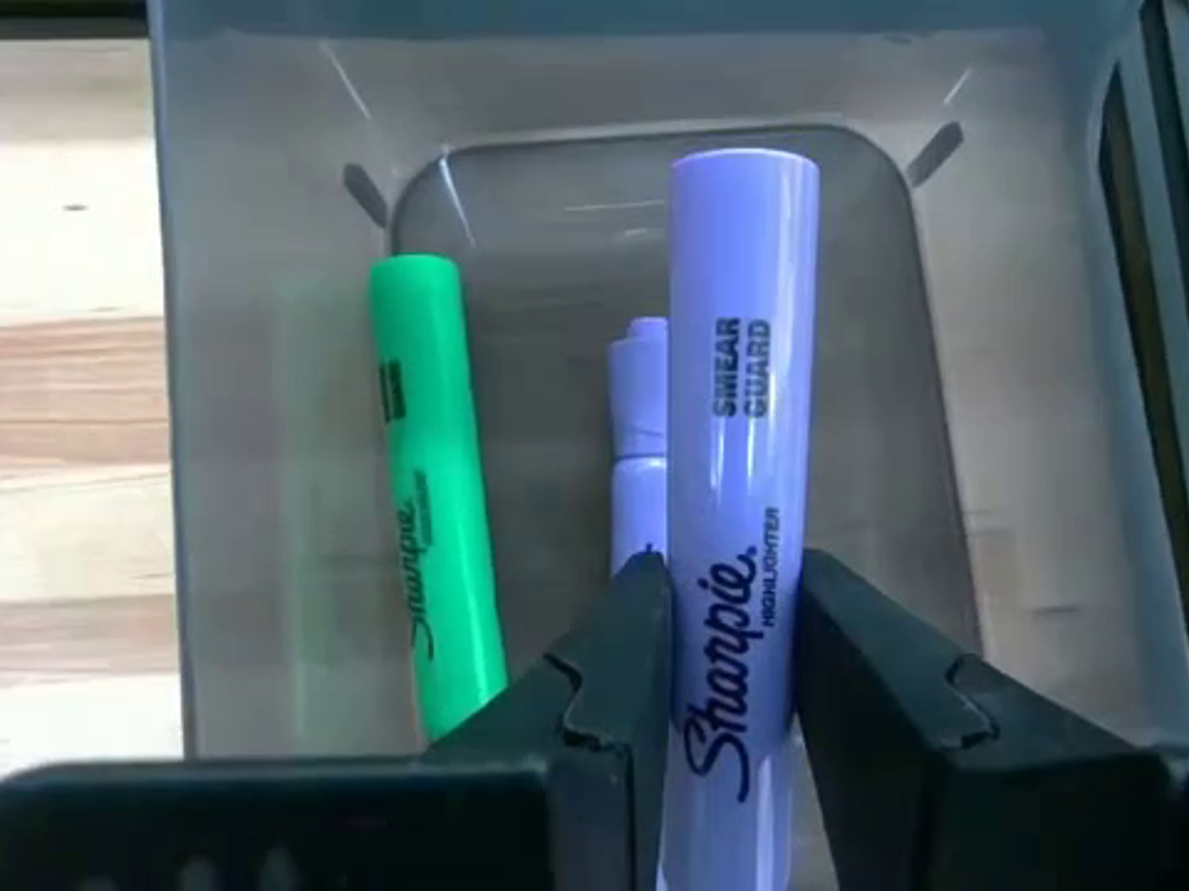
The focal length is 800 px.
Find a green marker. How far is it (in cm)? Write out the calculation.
Location: (427, 471)
Endpoints: (391, 500), (485, 490)
Apparent size = sqrt((485 - 391)**2 + (500 - 490)**2) = 95 px
True size ~ 1.8 cm
Distance from the camera = focal length * true size / apparent size = 800 * 1.8 / 95 = 15.2 cm
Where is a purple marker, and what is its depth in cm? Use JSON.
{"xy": [736, 372], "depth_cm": 8.9}
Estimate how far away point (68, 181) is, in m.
0.171
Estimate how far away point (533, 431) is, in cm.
17.3
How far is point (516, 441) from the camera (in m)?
0.172
